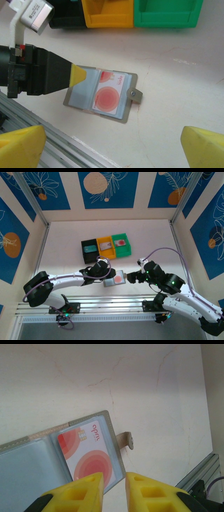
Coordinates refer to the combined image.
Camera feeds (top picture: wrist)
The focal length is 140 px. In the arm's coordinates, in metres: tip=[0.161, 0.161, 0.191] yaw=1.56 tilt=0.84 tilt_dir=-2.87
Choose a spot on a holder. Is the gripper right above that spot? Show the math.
Holder: at (76, 94)
Spot straight below the gripper: (141, 131)
Offset right in the image ≈ -0.142 m
Offset up in the image ≈ 0.080 m
Image right, in the arm's axes = (cos(yaw), sin(yaw)) = (cos(1.56), sin(1.56)) = (0.011, 1.000)
Image up, in the arm's axes = (-sin(yaw), cos(yaw)) = (-1.000, 0.011)
Move = offset right × image right + offset up × image up = -0.142 × (0.011, 1.000) + 0.080 × (-1.000, 0.011) = (-0.082, -0.141) m
Target = tip + move = (0.161, 0.161) + (-0.082, -0.141) = (0.079, 0.020) m
Length of the move = √((-0.082)² + (-0.141)²) = 0.163 m
Lined up (within 0.02 m)? 0.163 ≥ 0.02, so no
